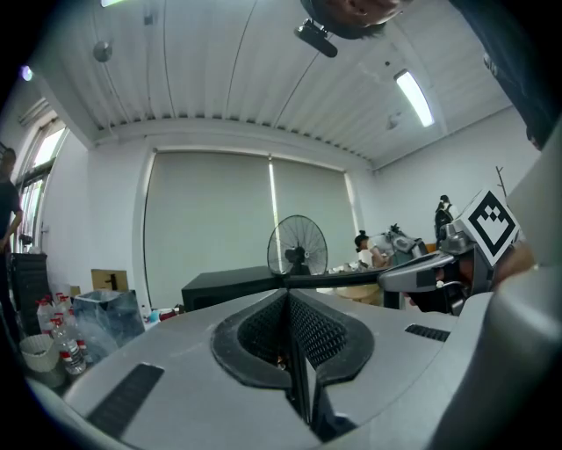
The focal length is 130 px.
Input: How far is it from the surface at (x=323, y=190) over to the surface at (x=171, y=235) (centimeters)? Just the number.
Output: 243.3
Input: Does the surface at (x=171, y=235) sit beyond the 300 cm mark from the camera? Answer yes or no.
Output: no
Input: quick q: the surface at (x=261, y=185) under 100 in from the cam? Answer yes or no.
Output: yes
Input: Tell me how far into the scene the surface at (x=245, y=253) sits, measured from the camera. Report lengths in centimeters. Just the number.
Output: 164.0
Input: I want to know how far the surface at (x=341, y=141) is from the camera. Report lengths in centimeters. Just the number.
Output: 219.3
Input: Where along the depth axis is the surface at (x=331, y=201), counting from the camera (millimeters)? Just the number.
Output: 2348
